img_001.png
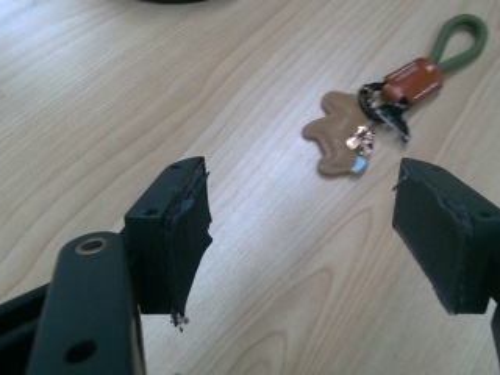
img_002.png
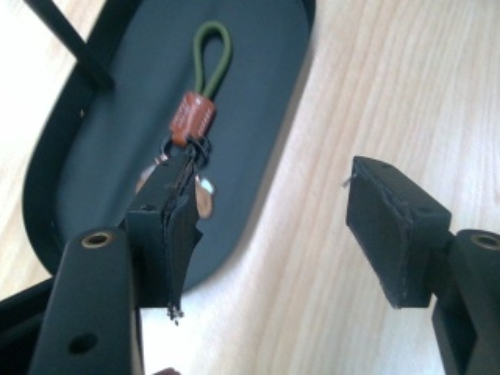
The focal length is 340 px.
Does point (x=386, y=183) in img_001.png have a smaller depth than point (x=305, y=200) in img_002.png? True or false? True.
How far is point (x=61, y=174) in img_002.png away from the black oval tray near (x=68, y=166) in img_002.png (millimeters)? Approximately 7 mm.
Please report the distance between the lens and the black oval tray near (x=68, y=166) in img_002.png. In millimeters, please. Approximately 258 mm.
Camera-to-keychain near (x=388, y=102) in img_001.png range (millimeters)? Approximately 197 mm.
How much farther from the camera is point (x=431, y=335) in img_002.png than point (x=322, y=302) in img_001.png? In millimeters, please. 69 mm.
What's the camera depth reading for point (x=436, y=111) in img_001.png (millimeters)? Approximately 201 mm.
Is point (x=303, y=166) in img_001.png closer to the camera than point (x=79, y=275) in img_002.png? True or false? False.
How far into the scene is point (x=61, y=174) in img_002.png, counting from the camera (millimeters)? Approximately 255 mm.
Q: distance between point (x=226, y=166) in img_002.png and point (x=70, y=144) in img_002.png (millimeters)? Approximately 120 mm.
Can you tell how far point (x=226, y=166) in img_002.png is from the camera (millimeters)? Approximately 254 mm.
